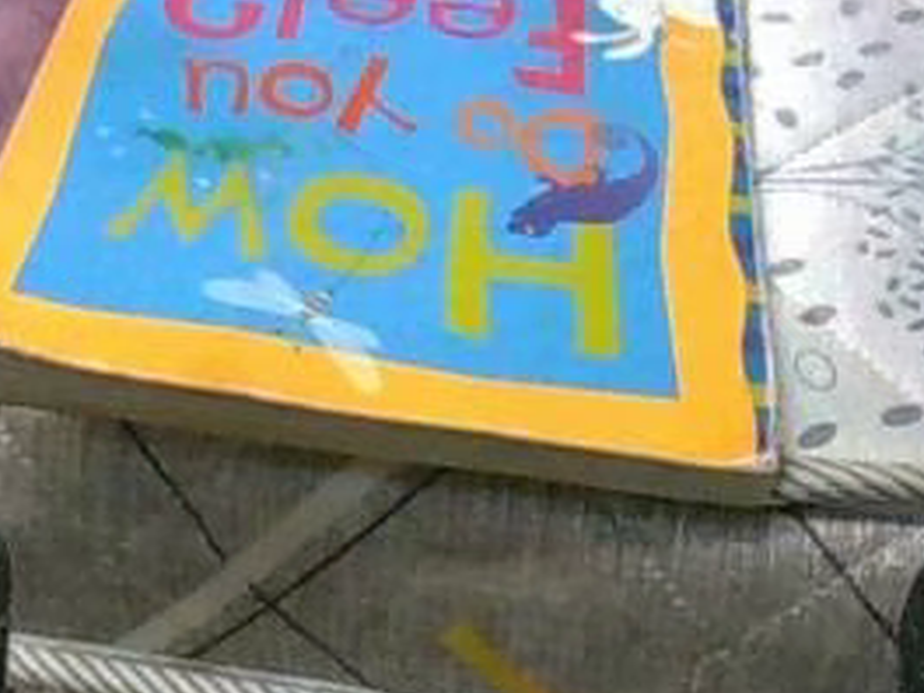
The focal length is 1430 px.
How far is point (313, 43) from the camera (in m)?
0.34
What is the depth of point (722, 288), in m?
0.30
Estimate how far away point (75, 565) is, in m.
0.33
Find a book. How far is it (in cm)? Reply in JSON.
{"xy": [383, 169], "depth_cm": 31.8}
